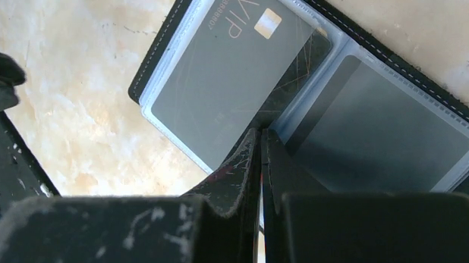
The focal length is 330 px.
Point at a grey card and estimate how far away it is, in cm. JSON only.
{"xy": [255, 51], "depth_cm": 14.5}
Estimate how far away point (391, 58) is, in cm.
12.8
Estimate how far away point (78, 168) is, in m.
0.23
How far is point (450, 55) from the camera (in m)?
0.12
